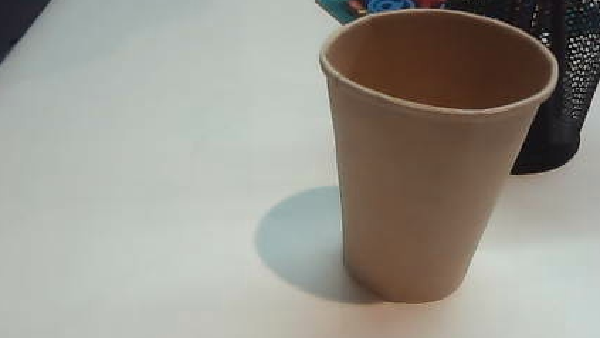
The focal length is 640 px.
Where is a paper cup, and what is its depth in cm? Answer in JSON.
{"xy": [437, 149], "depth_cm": 19.7}
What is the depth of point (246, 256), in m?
0.276
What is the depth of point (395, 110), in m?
0.192
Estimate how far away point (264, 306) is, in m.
0.255
